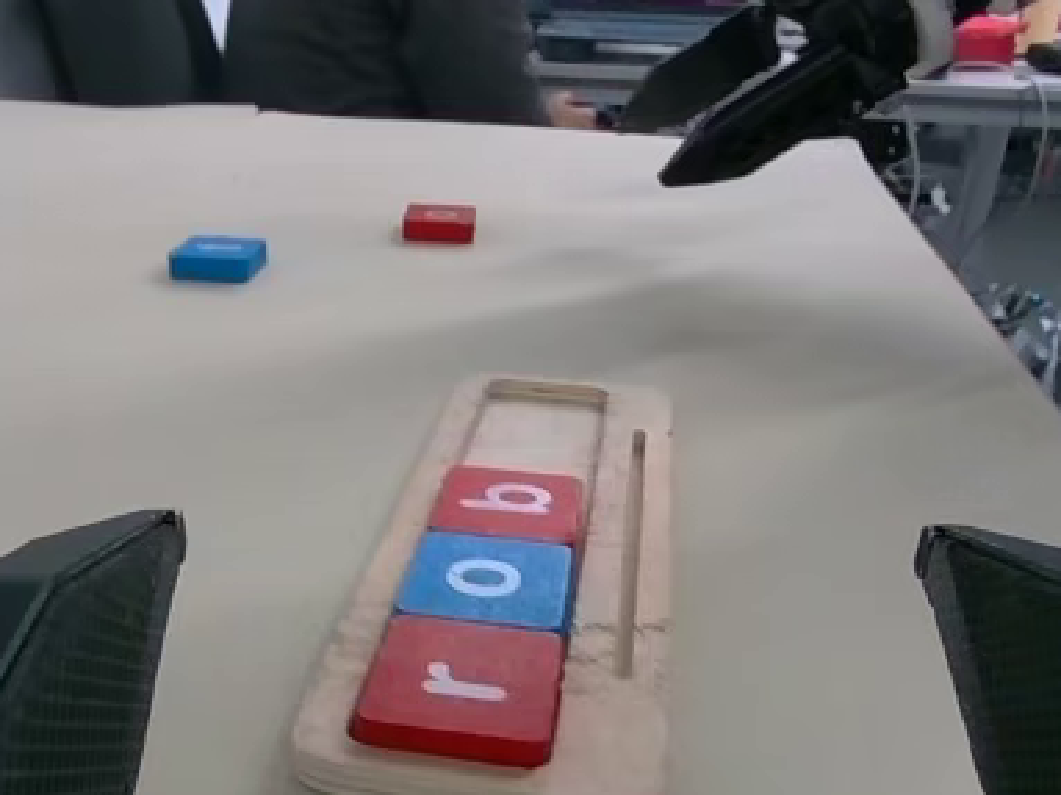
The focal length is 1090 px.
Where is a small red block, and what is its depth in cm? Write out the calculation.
Location: (455, 691)
Edge pixels: (368, 677), (557, 704)
Size in pixels = √((557 − 368)² + (704 − 677)²) = 191 px
True size ≈ 3.0 cm
Distance = focal length × true size ÷ size in pixels = 1090 × 3.0 ÷ 191 = 17.1 cm
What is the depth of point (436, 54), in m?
1.028
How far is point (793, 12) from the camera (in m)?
0.369
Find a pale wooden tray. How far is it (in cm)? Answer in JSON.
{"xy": [602, 785], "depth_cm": 16.1}
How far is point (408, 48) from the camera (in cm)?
104.4
